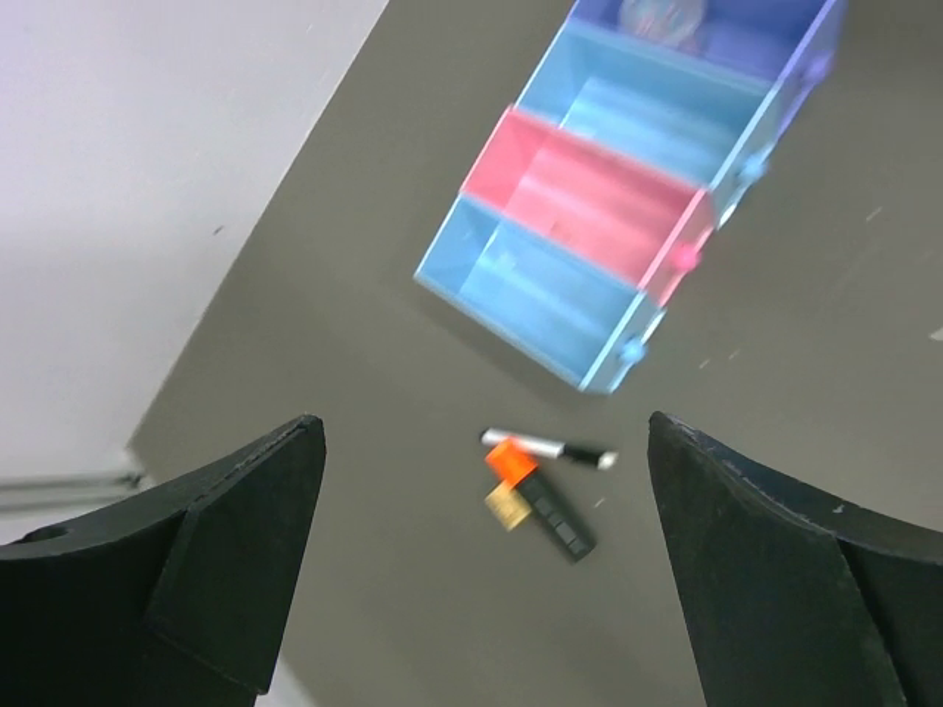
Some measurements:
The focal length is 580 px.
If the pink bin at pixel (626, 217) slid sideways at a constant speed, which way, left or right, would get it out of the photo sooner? Right.
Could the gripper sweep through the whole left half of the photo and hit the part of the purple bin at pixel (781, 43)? No.
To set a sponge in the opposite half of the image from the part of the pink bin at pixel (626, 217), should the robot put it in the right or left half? Left.
